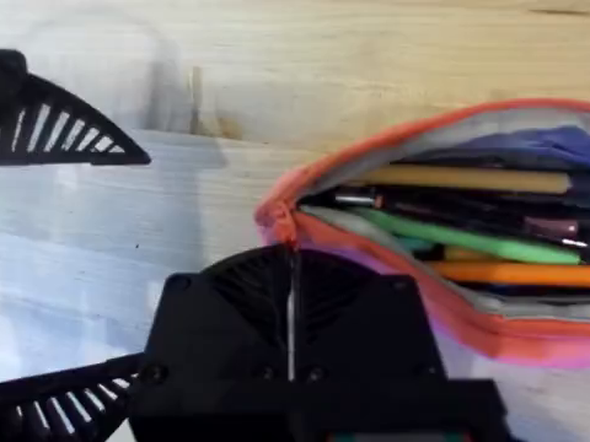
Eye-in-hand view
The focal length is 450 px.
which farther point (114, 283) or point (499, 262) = point (114, 283)
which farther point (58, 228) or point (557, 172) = point (58, 228)
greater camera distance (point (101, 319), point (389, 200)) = point (101, 319)
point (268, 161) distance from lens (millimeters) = 290
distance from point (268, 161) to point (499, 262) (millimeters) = 148
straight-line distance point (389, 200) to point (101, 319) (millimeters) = 224
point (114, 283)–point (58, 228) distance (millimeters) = 60
